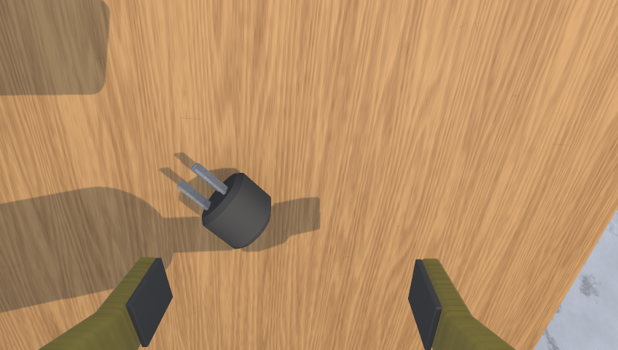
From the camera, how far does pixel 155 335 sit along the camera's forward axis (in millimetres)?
226

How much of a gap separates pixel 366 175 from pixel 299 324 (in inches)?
5.07

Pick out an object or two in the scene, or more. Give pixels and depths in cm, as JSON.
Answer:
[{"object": "plug", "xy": [232, 207], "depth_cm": 14.4}]

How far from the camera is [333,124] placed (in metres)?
0.168

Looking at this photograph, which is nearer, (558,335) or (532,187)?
(532,187)

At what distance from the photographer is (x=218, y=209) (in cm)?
14.4

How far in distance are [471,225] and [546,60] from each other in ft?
0.342

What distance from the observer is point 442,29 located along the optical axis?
0.497ft

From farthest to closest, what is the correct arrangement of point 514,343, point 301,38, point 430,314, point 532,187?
point 514,343, point 532,187, point 301,38, point 430,314

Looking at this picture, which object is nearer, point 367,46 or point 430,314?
point 430,314

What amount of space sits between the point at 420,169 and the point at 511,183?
6.1 centimetres

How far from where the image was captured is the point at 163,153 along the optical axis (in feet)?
0.550

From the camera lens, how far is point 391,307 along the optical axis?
231 millimetres

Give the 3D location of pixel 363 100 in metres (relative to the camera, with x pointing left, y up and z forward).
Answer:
(-0.029, 0.039, 0.163)

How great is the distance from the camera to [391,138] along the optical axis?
0.174 meters

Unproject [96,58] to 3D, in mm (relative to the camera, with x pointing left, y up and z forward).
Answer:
(100, 55, 145)

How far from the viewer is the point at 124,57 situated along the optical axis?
0.146 metres

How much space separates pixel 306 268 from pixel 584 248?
0.199 metres
